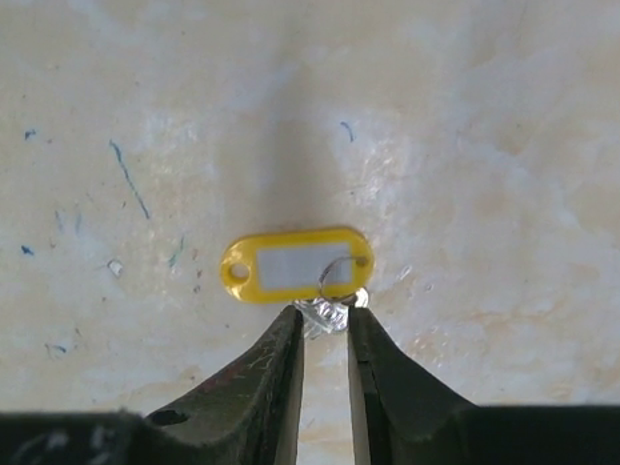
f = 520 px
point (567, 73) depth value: 16 cm.
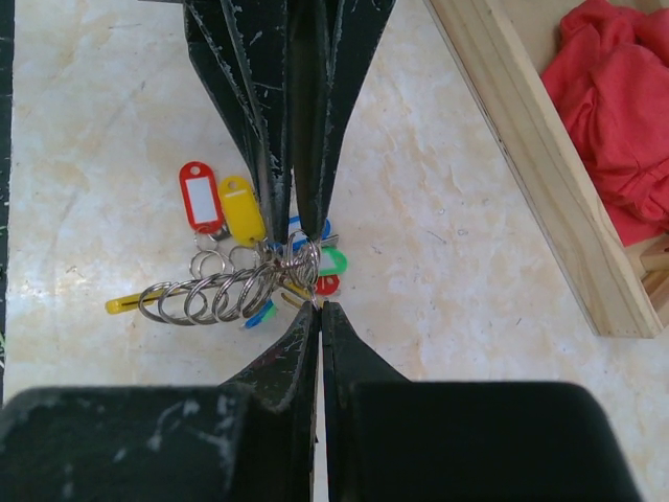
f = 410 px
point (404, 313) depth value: 31 cm.
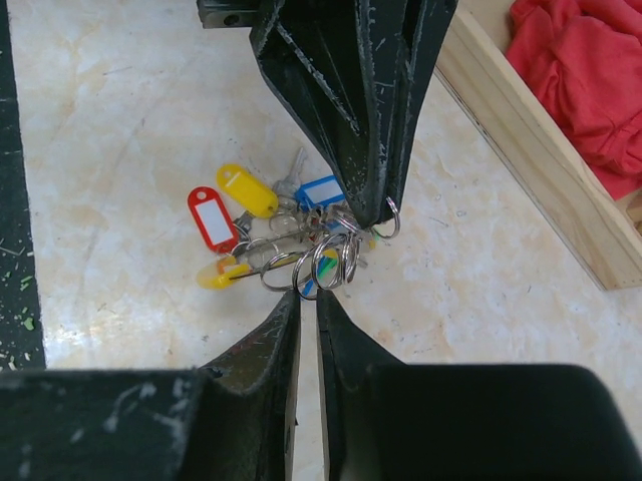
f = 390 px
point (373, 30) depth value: 11 cm.
